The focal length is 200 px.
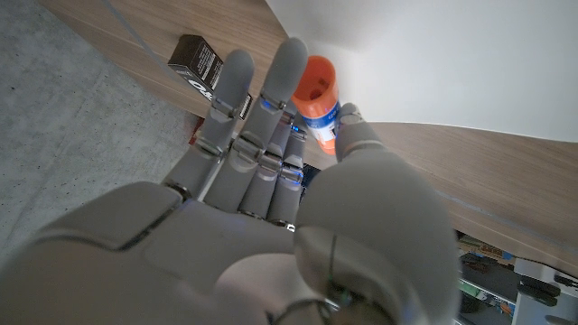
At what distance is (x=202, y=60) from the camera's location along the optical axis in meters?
0.259

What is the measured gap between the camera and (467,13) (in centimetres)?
10.5

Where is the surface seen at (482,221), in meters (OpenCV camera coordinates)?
(0.453, 0.115, 0.458)

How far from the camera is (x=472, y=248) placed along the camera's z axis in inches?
60.51

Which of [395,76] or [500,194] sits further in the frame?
[500,194]

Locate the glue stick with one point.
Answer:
[318, 97]

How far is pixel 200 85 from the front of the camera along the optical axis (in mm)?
278

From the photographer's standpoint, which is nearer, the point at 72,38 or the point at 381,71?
the point at 381,71

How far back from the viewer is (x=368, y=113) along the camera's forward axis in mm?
210

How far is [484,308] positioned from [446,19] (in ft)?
8.173

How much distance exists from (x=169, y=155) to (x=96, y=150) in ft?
1.145

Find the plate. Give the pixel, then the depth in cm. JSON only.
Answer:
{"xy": [452, 54], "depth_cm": 12.5}

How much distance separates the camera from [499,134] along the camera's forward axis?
194mm

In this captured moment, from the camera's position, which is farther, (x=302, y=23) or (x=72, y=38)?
(x=72, y=38)

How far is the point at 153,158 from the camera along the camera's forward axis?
0.842m

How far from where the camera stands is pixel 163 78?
1.563 ft

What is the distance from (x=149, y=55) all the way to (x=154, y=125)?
470mm

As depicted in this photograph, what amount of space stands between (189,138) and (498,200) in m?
1.123

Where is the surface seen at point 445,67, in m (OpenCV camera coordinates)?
(0.108, -0.062, 0.134)

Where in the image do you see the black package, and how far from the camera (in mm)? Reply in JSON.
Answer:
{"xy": [200, 61], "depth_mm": 257}
